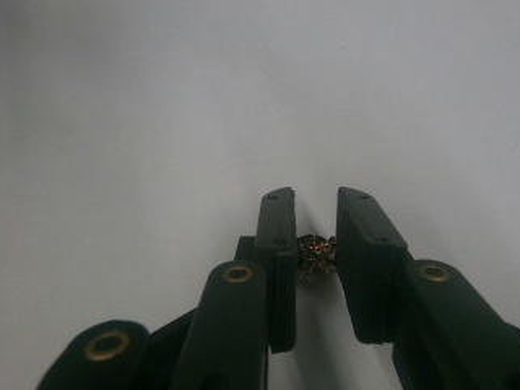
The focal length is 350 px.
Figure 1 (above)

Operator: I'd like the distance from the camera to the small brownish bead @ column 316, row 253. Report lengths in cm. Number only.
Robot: 9.1
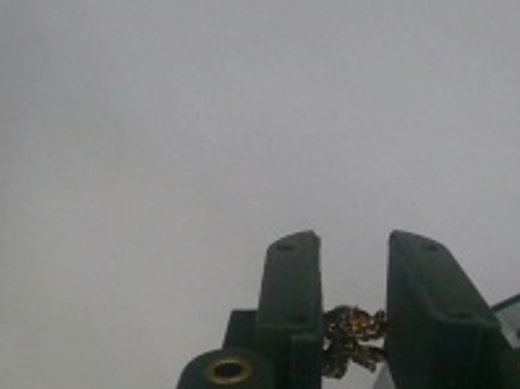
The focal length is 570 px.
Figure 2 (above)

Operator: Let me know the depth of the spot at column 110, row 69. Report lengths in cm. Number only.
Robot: 28.2
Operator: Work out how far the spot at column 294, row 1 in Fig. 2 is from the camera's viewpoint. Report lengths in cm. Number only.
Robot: 32.3
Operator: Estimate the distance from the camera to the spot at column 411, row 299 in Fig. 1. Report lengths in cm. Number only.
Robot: 6.0
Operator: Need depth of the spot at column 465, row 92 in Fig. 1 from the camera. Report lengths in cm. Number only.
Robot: 14.6
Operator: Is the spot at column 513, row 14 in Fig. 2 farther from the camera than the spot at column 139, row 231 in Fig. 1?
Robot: yes
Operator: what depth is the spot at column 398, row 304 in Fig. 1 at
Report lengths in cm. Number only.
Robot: 6.7
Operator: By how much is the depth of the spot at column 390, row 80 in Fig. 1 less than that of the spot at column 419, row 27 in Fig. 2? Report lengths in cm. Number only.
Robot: 16.4
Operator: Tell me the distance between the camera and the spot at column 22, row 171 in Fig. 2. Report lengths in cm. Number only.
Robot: 24.1
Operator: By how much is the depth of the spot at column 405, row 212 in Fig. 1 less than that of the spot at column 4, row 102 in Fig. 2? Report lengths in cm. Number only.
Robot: 14.5
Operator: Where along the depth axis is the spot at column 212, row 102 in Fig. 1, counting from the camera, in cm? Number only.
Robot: 14.5
